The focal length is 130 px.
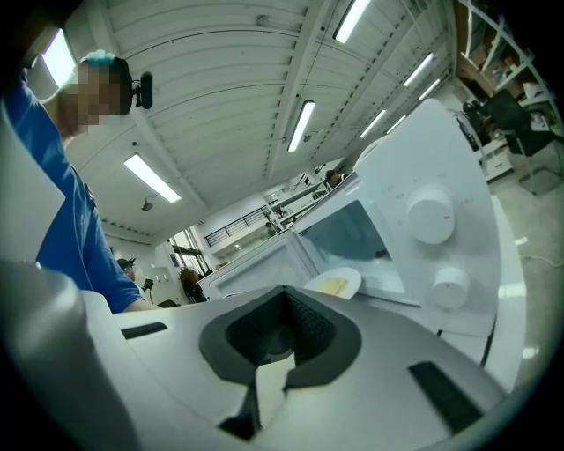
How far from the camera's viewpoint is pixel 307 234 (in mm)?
430

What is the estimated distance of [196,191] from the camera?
2.564m

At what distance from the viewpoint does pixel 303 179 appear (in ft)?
13.325

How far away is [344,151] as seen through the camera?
4206 mm

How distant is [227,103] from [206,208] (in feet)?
7.992

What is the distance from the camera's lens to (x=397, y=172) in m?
0.083

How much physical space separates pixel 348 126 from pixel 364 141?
0.956 metres

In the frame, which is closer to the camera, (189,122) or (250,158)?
(189,122)

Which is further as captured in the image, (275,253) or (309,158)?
(309,158)

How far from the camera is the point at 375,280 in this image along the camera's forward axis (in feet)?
0.796

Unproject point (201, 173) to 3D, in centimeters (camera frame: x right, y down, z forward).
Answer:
(-156.2, -93.6, 223.1)

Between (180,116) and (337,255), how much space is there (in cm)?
208.9

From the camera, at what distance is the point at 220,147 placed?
1.960 m

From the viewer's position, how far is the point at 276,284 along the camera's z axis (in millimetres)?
395

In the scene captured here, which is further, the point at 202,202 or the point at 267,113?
the point at 202,202

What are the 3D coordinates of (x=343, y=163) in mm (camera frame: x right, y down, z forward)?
(2174, -2145, 4326)

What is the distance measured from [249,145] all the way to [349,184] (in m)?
2.691
